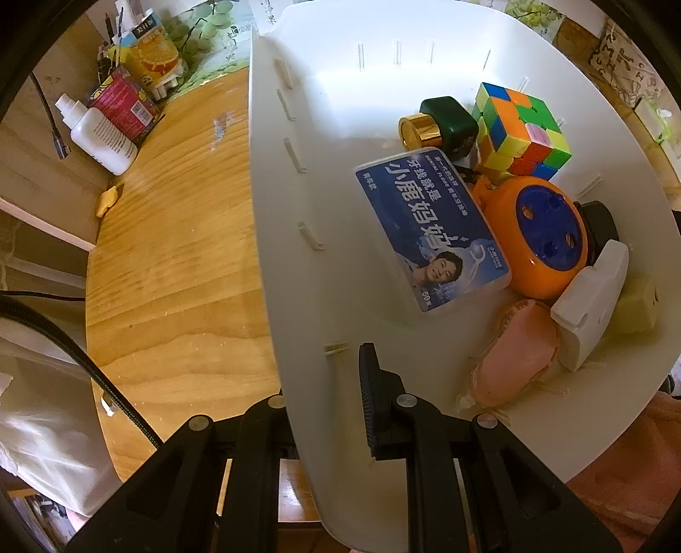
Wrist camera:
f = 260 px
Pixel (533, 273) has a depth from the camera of 161 millimetres.
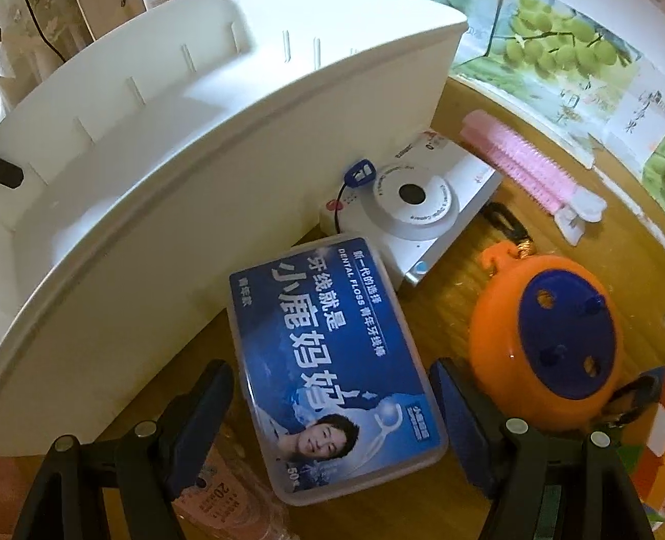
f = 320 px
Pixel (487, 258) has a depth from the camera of 130 millimetres.
